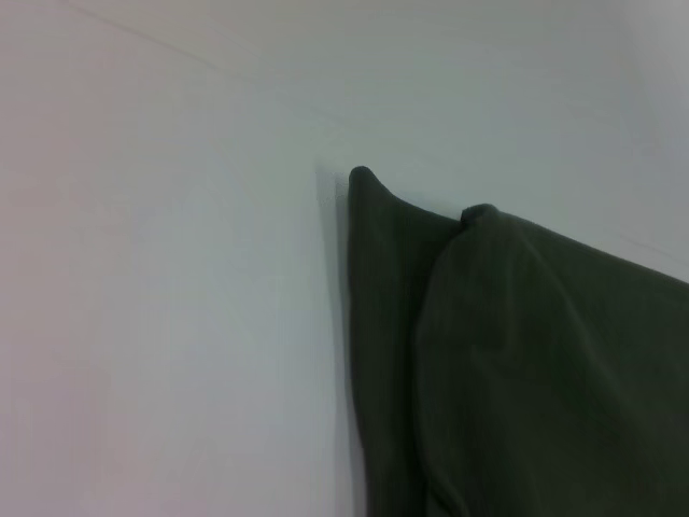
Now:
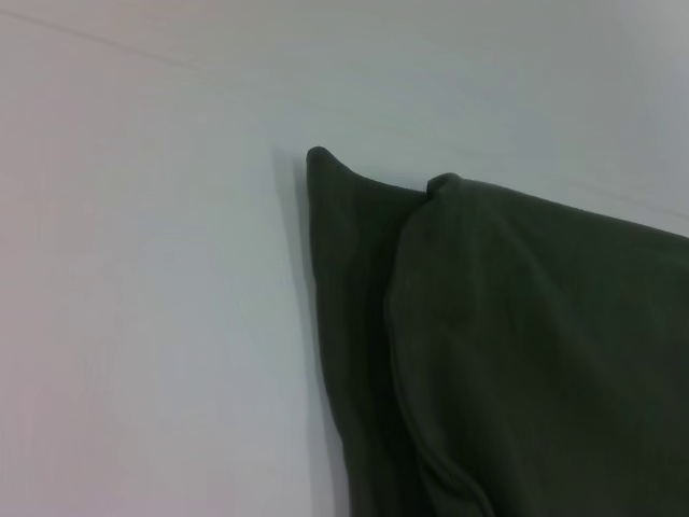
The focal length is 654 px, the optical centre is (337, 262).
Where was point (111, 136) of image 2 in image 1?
[165, 136]
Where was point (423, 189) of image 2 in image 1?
[457, 217]
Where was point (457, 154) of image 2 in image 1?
[488, 187]
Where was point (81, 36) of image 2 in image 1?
[142, 37]
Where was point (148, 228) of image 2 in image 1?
[194, 229]
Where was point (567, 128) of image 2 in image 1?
[595, 173]
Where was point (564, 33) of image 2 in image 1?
[596, 81]
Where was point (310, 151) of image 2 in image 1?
[354, 170]
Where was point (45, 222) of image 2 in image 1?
[99, 213]
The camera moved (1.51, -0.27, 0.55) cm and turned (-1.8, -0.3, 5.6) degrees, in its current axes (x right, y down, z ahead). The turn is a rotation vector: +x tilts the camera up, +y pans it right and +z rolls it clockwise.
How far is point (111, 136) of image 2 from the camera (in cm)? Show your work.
Same point in image 1: (165, 136)
Lens distortion: small
With the camera's turn undone = (165, 136) rotated by (1.8, 0.3, -5.6) degrees = (155, 132)
Shift in x = 155 − 111 = 44 px
Pixels from centre = 155 − 337 = -182 px
Depth = (focal length × move right − pixels from centre × move ahead) ÷ shift = (654 × 1.51 − (-182) × 0.55) ÷ 44 = (987.54 − (-100.1)) ÷ 44 = 1087.64 ÷ 44 = 24.7 cm
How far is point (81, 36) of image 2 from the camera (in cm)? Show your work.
Same point in image 1: (142, 37)
Lens distortion: small
With the camera's turn undone = (142, 37) rotated by (1.8, 0.3, -5.6) degrees = (121, 34)
Shift in x = 121 − 81 = 40 px
Pixels from centre = 121 − 337 = -216 px
Depth = (focal length × move right − pixels from centre × move ahead) ÷ shift = (654 × 1.51 − (-216) × 0.55) ÷ 40 = (987.54 − (-118.8)) ÷ 40 = 1106.34 ÷ 40 = 27.7 cm
